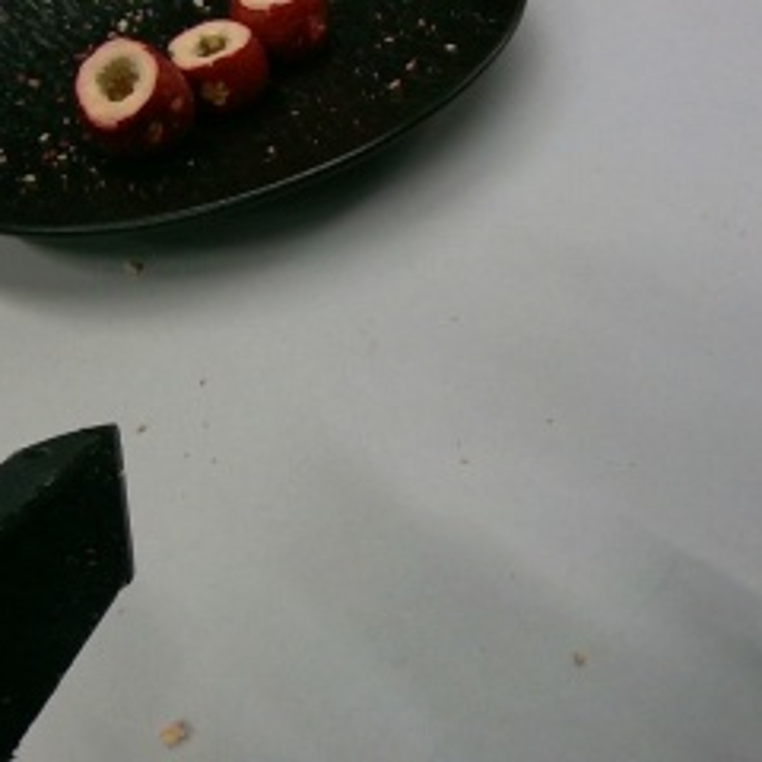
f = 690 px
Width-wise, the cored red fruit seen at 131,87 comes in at 3 centimeters.
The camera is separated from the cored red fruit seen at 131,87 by 19 centimeters.
